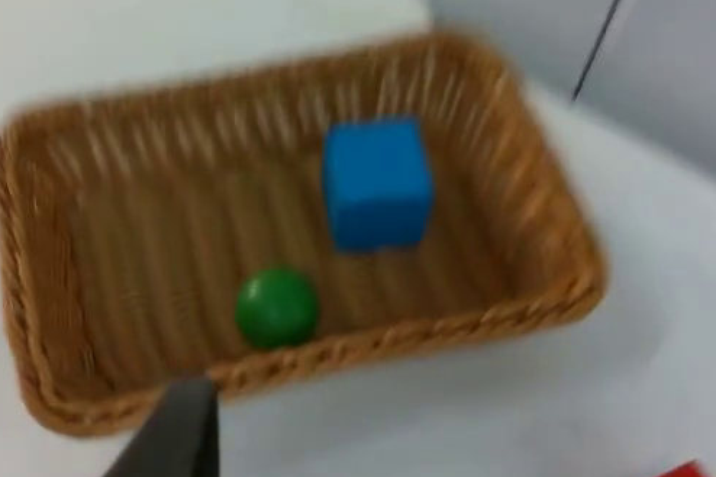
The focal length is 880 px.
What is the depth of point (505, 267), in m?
0.509
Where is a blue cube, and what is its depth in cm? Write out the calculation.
Position in the image: (379, 189)
Edge pixels: (369, 122), (385, 245)
Size in pixels = √((385 − 369)² + (245 − 122)²) = 124 px
Actual size ≈ 7.4 cm
Depth = focal length × actual size / size in pixels = 880 × 7.4 / 124 = 52.5 cm
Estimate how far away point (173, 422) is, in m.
0.098
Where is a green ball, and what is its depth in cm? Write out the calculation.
Position in the image: (279, 305)
Edge pixels: (236, 308), (318, 308)
Size in pixels = 318 − 236 = 82 px
Actual size ≈ 4.5 cm
Depth = focal length × actual size / size in pixels = 880 × 4.5 / 82 = 48.3 cm
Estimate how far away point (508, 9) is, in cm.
60.4
